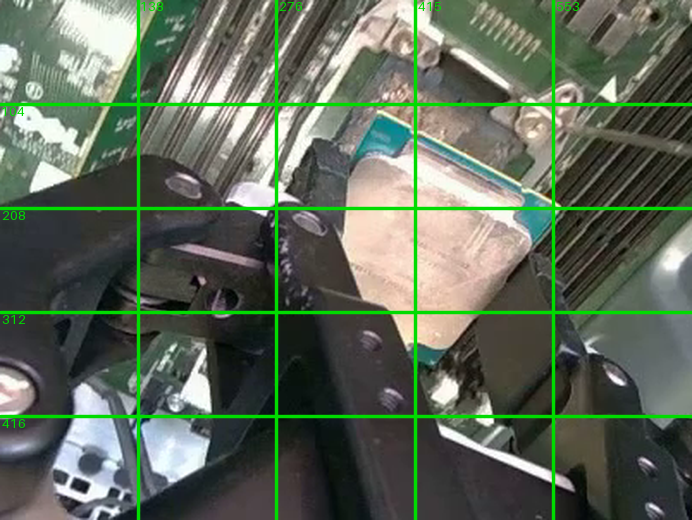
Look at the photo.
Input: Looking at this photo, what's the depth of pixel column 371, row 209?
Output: 14.0 cm
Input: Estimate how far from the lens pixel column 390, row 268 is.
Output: 14.8 cm
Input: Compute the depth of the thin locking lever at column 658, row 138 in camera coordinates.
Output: 21.0 cm
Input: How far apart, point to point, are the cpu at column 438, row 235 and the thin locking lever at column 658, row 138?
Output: 10.9 cm
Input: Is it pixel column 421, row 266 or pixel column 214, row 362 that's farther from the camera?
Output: pixel column 421, row 266
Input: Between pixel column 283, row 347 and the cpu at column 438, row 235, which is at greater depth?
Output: the cpu at column 438, row 235
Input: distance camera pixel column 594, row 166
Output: 21.5 cm
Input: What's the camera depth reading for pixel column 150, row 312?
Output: 10.0 cm
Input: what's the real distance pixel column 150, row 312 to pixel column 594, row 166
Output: 16.2 cm
